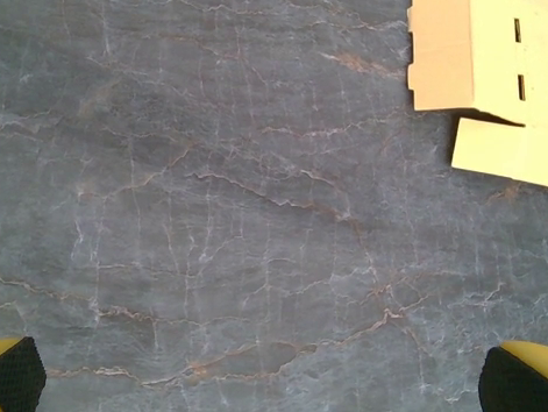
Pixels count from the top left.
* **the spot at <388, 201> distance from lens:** 299 millimetres
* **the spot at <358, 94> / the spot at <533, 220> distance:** 182 millimetres
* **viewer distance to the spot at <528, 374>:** 80 millimetres
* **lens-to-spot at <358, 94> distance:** 299 millimetres
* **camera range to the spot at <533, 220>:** 365 millimetres
